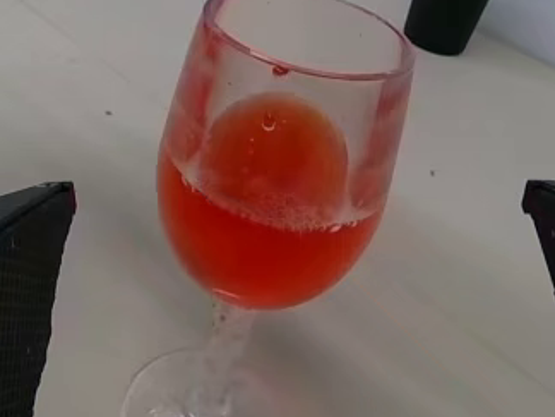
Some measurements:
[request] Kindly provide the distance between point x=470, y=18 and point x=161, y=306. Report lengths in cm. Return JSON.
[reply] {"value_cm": 39}
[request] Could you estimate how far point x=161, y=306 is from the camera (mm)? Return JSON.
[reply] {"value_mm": 320}
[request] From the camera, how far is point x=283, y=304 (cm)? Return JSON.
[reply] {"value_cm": 20}
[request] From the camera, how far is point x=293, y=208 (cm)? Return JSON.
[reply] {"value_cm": 17}
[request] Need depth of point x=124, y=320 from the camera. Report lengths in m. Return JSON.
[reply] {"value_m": 0.31}
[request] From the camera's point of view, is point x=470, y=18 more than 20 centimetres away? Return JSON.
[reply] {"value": true}
